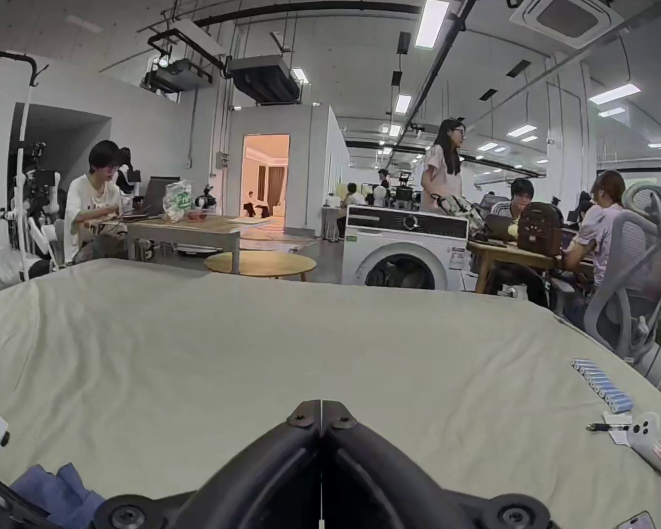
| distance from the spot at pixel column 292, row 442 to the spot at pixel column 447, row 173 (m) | 1.857 |
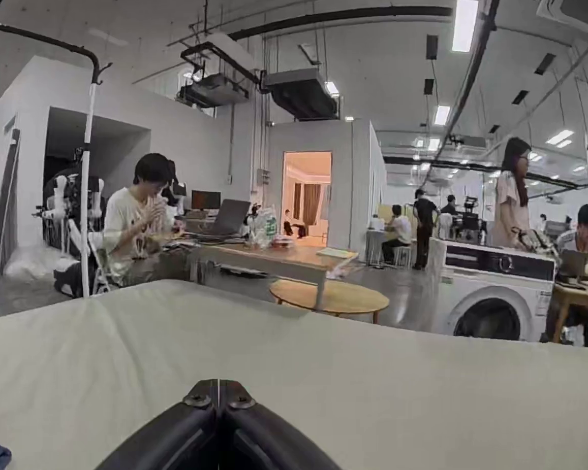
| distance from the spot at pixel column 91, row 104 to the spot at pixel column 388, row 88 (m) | 7.019 |
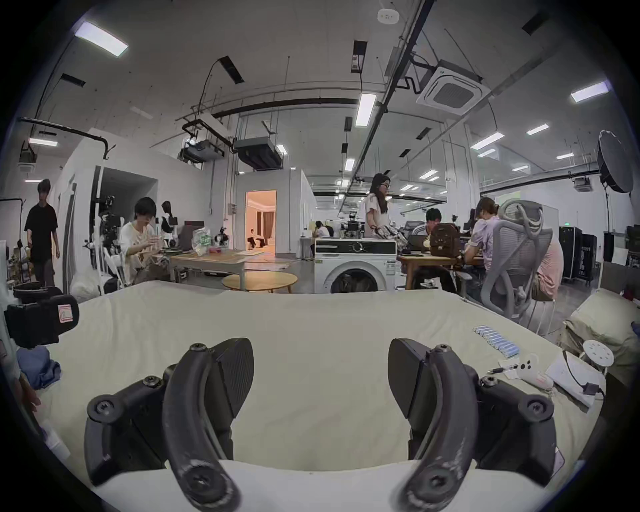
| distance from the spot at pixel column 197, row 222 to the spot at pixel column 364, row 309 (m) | 5.530 |
